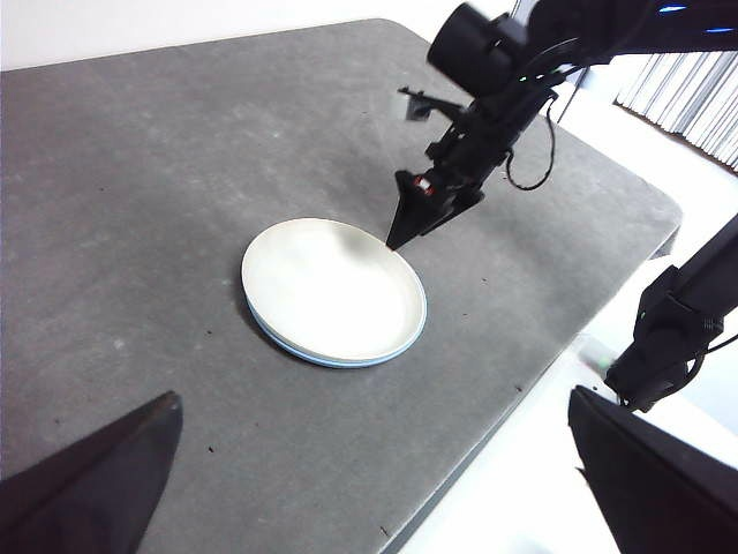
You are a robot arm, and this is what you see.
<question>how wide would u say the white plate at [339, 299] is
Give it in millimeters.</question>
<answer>202 mm</answer>
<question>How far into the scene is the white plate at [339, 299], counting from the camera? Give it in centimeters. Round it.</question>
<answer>58 cm</answer>
